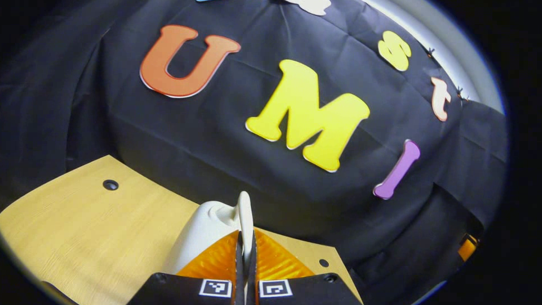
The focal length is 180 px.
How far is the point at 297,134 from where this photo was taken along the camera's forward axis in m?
0.531

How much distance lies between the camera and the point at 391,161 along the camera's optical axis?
586 mm

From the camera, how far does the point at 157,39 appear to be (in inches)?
16.34

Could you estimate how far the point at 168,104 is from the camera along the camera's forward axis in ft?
1.560

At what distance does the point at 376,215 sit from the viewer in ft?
2.181

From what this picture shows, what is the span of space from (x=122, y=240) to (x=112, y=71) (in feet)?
2.088

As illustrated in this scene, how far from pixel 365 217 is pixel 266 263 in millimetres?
757

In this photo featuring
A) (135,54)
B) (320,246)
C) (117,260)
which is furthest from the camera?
(320,246)

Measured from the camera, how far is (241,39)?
1.517 feet

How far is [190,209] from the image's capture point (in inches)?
20.85

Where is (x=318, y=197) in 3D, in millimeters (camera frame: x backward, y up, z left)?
(-591, -174, -170)

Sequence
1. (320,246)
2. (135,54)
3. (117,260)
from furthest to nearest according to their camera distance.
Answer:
1. (320,246)
2. (135,54)
3. (117,260)

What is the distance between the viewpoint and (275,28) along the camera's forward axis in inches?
18.20

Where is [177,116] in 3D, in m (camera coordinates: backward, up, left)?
(-0.488, 0.129, 0.287)

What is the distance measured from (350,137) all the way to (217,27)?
0.611 metres

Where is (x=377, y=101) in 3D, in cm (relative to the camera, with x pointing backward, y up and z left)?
(-54.1, 20.7, -38.9)

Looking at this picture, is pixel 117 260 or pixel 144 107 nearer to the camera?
pixel 117 260

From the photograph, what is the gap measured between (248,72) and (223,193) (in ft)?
1.467

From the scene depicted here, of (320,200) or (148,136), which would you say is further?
(320,200)

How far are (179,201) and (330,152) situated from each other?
538mm

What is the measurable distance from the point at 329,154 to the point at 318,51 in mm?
392

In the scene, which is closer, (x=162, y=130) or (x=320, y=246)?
(x=162, y=130)

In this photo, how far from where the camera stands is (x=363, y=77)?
521 millimetres
